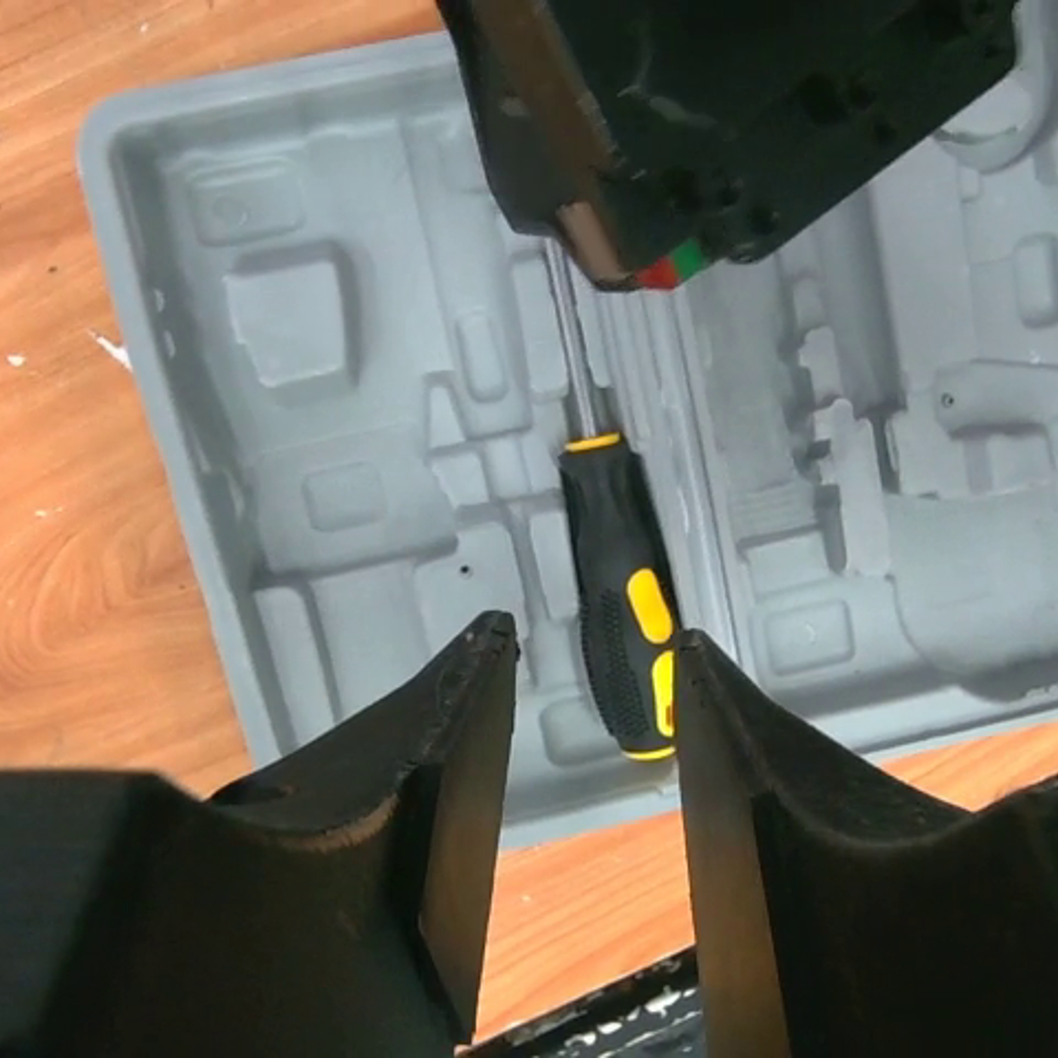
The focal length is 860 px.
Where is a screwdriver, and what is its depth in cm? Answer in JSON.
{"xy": [618, 549], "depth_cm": 21.4}
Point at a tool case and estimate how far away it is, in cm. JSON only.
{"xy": [887, 419], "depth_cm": 23.6}
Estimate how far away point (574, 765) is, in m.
0.24
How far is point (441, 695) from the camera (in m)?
0.11
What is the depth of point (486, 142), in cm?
15.4
